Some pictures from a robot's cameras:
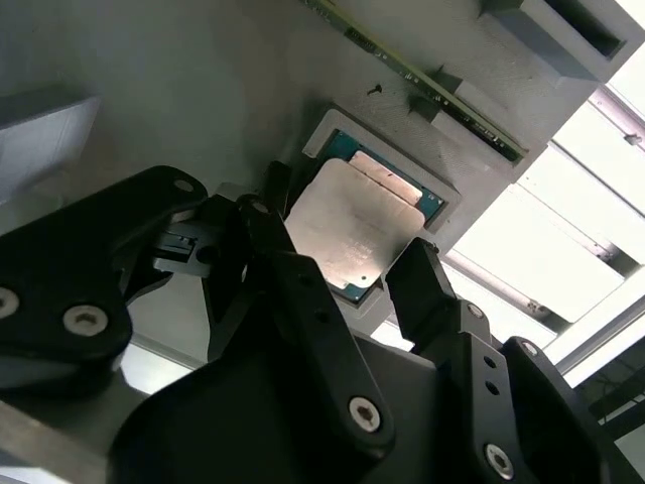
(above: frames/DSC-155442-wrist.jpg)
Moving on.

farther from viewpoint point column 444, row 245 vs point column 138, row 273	point column 444, row 245
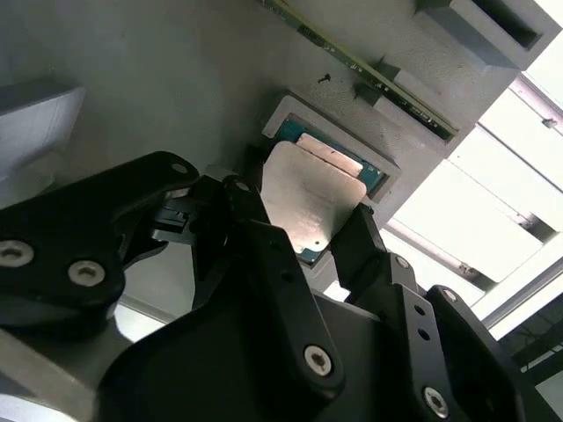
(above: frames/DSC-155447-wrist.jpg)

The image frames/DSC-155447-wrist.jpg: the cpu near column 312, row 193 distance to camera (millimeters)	143
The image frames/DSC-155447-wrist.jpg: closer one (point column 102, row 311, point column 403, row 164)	point column 102, row 311
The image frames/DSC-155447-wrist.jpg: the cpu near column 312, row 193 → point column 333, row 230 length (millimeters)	21
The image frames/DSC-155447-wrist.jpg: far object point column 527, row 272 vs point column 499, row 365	point column 527, row 272
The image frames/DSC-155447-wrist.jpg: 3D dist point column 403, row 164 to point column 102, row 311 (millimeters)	129
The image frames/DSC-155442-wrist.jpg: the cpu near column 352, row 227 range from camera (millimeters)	143
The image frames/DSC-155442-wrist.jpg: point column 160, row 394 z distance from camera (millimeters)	63
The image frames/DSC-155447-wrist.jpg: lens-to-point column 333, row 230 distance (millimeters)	152
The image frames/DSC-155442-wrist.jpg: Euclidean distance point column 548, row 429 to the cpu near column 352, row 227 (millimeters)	81
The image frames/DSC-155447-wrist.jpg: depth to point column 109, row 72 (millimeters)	133
